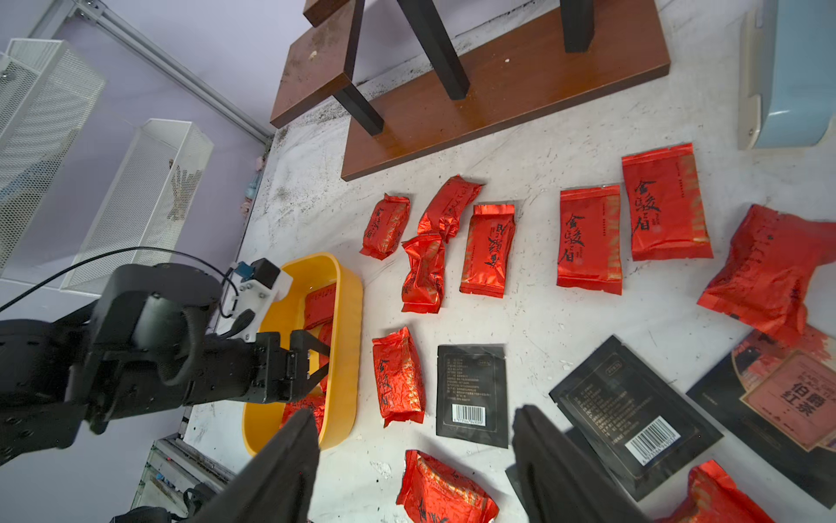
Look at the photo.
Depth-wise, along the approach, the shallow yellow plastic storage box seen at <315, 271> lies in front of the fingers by 345 millimetres.
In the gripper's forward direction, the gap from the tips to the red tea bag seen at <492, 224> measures 267 millimetres.
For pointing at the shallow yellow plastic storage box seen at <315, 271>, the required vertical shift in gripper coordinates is down.
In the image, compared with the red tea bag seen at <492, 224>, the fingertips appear lower.
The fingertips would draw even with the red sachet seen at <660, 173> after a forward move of 220 millimetres.
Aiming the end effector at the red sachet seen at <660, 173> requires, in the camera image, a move up.
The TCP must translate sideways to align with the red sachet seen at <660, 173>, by 233 millimetres right.
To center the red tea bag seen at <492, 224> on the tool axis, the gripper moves 92 millimetres right and 37 millimetres down.
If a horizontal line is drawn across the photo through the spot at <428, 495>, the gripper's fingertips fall above it.
